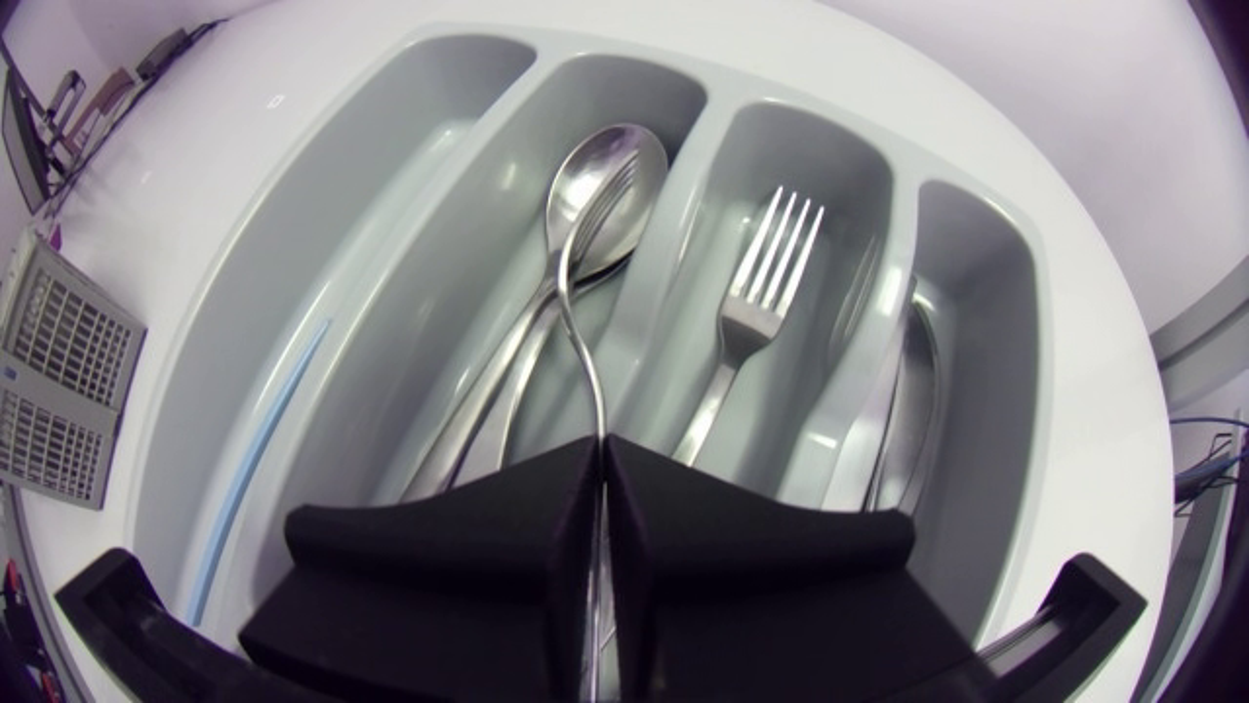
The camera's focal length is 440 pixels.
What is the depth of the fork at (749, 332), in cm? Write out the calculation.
Real size ≈ 1.9 cm
Edges: (719, 317), (768, 342)
Apparent size = sqrt((768 - 719)^2 + (342 - 317)^2) = 55 px
Depth = focal length * real size / apparent size = 440 * 1.9 / 55 = 15.2 cm
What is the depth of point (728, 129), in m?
0.122
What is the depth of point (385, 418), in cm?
12.7
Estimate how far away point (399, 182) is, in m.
0.190
